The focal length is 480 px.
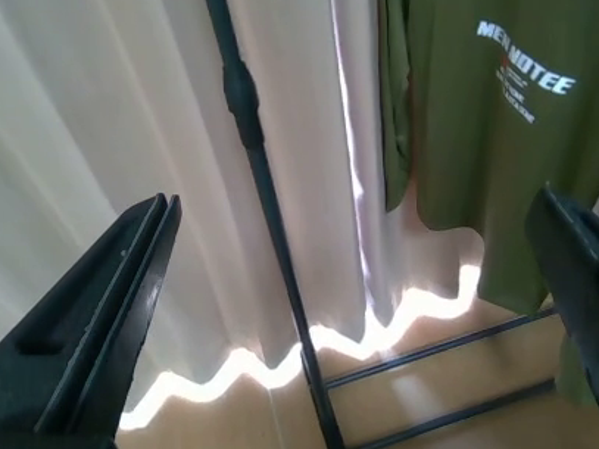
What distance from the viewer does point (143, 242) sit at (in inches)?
4.82

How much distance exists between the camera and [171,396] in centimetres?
114.8

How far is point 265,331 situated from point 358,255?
273mm

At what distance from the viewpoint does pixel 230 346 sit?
3.760ft

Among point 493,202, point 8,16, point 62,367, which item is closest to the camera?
point 62,367

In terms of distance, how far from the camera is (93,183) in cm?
69.6

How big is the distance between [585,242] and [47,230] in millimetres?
825

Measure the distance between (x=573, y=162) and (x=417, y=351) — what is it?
27.10 inches

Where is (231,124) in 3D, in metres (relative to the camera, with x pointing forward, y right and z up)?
(0.717, -0.102, 0.148)

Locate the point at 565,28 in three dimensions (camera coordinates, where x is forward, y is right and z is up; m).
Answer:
(0.448, 0.254, 0.187)

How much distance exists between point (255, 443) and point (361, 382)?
269 mm

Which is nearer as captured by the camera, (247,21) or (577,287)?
(577,287)

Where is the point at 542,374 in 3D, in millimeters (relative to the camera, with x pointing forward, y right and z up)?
(1028, 533, -331)

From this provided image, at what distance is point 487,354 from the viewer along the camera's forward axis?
1.08m

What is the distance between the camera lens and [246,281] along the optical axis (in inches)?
36.51

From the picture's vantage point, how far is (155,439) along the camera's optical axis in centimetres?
108.1

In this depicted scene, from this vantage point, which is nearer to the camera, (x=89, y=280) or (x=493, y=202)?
(x=89, y=280)

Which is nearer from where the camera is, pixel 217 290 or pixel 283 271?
pixel 283 271

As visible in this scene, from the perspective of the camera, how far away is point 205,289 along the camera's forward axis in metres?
0.98

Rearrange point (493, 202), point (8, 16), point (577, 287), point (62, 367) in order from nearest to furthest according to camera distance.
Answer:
point (62, 367) < point (577, 287) < point (8, 16) < point (493, 202)

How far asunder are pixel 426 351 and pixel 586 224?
104.2cm

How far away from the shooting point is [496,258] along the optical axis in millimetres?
695

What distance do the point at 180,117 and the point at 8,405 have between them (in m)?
0.63
